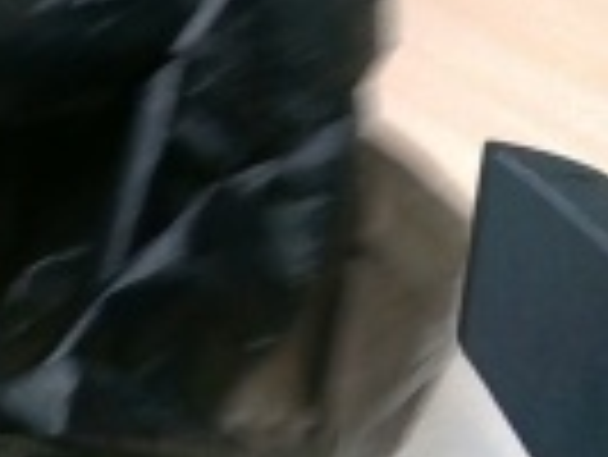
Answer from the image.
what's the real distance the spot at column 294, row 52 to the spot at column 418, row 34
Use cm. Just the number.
33.6

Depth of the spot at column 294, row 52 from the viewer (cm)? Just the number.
14.6

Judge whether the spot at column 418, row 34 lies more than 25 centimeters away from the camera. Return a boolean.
True

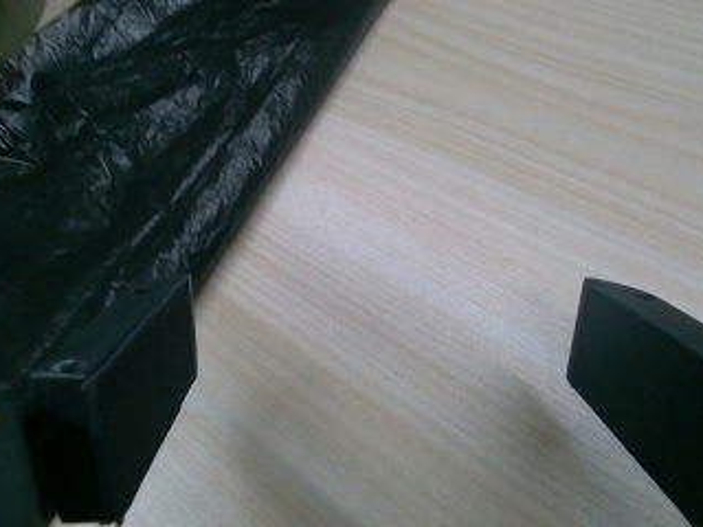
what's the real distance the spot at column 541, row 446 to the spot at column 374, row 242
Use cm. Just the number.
6.7

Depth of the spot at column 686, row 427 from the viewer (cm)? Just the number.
6.8

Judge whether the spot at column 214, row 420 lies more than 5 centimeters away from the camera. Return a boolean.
True

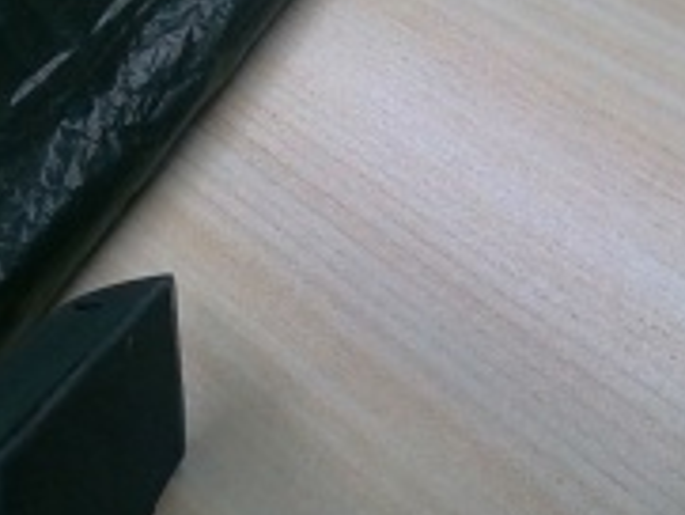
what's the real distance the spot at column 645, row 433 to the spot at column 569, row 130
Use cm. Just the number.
4.8

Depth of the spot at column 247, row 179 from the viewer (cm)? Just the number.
12.8

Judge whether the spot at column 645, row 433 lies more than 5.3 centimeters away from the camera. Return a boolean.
True

